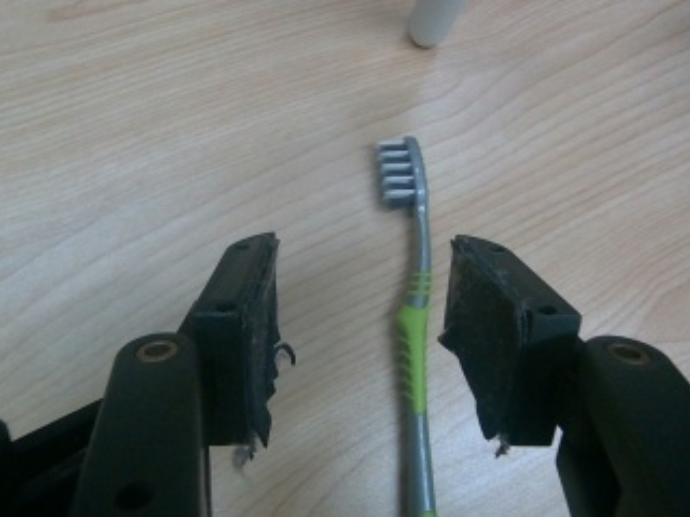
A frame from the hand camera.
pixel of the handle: (417, 356)
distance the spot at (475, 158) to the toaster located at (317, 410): Can't see any toaster.
